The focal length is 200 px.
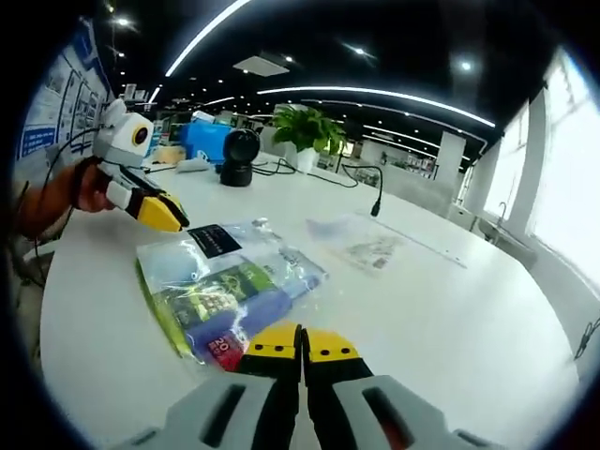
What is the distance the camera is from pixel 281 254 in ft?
0.686

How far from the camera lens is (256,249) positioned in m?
0.198

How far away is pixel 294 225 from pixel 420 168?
17.858 ft

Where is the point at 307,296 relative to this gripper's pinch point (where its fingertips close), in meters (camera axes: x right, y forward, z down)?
(-0.014, 0.047, 0.005)

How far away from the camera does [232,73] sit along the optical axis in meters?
3.554

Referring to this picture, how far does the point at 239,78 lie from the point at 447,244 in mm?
5792

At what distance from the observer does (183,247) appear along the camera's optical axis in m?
0.155

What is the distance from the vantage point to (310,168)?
923mm

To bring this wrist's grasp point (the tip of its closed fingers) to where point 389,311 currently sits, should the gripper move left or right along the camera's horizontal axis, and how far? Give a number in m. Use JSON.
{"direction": "right", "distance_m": 0.067}

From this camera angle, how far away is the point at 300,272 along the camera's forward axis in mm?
197

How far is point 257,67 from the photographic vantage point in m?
3.009

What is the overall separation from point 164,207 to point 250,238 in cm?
10.1

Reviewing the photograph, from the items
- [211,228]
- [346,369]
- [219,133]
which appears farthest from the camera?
[219,133]

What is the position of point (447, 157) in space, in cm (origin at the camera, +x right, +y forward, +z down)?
(353.7, 397.0, -191.2)

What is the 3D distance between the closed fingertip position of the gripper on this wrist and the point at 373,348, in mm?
54

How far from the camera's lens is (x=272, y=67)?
2.936 metres

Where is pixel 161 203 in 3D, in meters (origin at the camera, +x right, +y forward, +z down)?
(-0.153, 0.161, -0.028)

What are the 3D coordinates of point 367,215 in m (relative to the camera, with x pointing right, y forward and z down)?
(0.133, 0.456, -0.037)

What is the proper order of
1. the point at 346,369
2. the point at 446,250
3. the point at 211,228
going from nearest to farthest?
the point at 346,369, the point at 211,228, the point at 446,250

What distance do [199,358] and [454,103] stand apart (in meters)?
4.359

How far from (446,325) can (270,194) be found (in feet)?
1.339

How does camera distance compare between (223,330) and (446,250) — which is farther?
(446,250)

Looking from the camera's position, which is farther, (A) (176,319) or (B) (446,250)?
(B) (446,250)

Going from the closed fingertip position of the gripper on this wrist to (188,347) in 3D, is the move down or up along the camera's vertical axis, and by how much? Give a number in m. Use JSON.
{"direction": "down", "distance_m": 0.019}

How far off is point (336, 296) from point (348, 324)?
0.115 ft

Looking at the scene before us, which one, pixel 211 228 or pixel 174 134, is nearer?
pixel 211 228

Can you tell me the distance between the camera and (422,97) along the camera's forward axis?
9.148 feet
